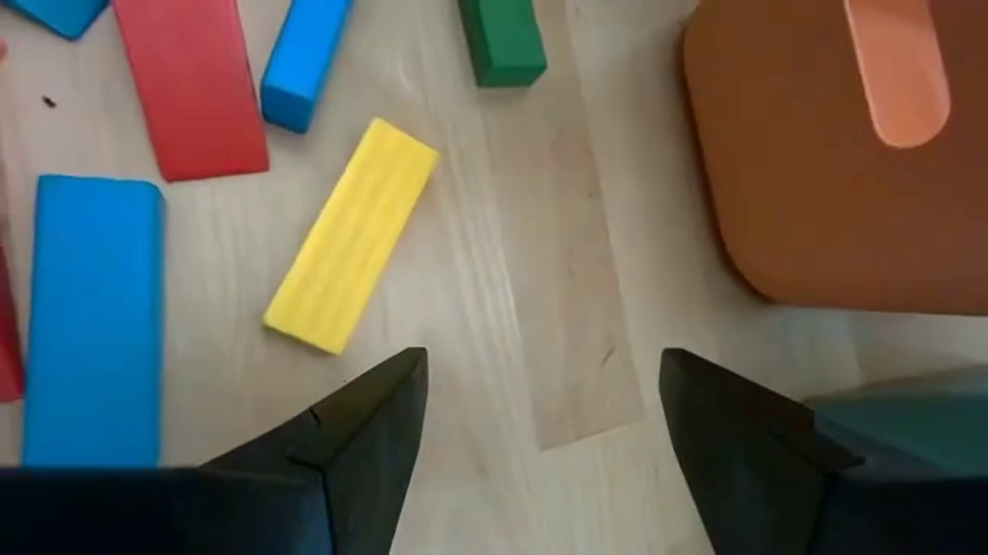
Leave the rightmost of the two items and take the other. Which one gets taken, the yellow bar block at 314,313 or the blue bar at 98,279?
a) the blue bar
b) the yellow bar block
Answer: a
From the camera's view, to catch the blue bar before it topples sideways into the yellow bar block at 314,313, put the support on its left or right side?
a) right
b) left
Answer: a
